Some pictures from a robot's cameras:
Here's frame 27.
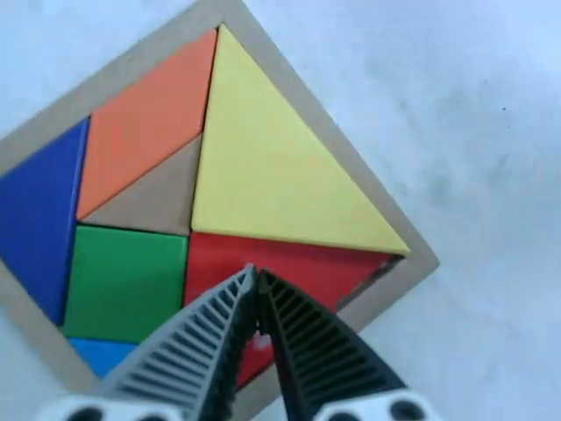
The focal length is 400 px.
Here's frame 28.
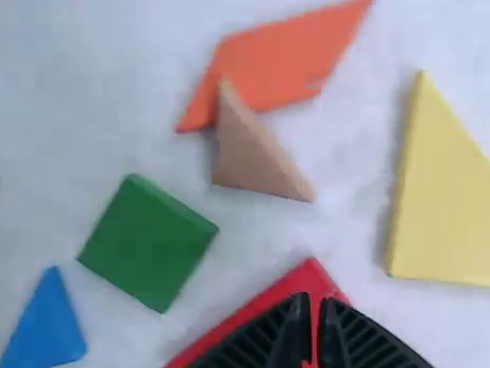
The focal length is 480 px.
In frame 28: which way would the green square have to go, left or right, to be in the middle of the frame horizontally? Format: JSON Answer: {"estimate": "right"}
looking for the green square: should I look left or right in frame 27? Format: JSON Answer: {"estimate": "left"}
